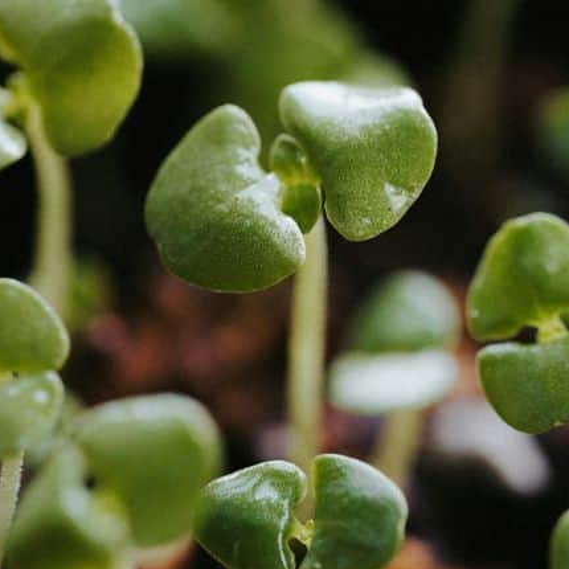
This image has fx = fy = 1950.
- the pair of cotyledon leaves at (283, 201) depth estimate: 10.2 cm
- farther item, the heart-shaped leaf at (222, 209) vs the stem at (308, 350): the stem
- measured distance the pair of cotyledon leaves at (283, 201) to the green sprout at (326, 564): 2.0 cm
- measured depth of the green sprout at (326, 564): 9.7 cm
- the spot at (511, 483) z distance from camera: 13.9 cm
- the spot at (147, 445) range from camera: 10.5 cm
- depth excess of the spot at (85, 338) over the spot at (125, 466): 4.4 cm
